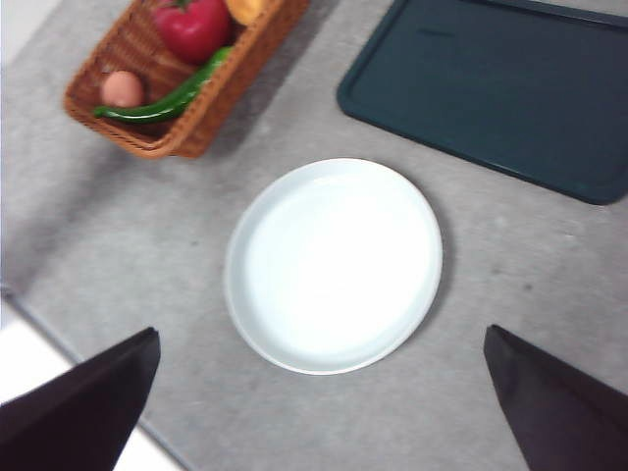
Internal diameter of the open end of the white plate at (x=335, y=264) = 18.0 centimetres
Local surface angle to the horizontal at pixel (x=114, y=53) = 87 deg
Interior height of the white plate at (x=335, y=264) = 1.2 centimetres
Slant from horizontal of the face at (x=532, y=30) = 0 deg
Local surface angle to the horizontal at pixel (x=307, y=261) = 0 deg
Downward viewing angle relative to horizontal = 61 deg
